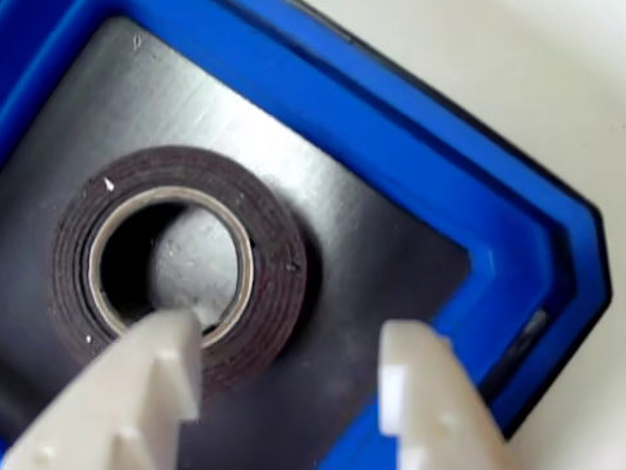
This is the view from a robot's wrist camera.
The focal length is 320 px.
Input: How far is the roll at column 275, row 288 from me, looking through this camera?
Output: 12.6 centimetres
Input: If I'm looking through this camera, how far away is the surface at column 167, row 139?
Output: 15.8 centimetres
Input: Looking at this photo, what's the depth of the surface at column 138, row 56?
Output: 15.9 centimetres
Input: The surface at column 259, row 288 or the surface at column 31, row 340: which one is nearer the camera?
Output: the surface at column 259, row 288
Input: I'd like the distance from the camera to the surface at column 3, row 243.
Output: 16.5 centimetres
